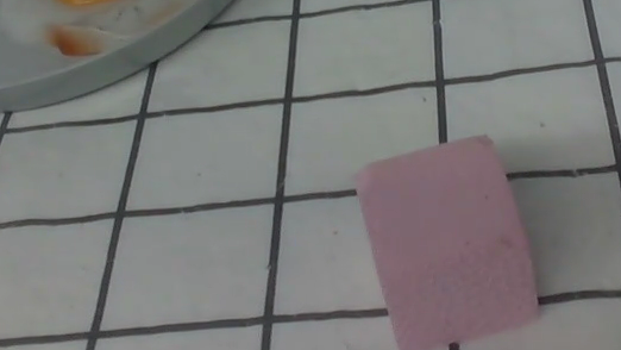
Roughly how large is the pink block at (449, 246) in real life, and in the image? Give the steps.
Physical size ≈ 4.7 cm
Edges: (424, 150), (473, 337)
Apparent size = √((473 - 424)² + (337 - 150)²) = 193 px
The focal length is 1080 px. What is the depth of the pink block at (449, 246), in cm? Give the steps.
Depth = focal length × physical size / apparent size = 1080 × 4.7 / 193 = 26.3 cm
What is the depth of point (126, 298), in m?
0.298
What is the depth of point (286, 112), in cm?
33.6
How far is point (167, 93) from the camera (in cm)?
35.3
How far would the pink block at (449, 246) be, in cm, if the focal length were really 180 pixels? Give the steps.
Depth = focal length × physical size / apparent size = 180 × 4.7 / 193 = 4.4 cm
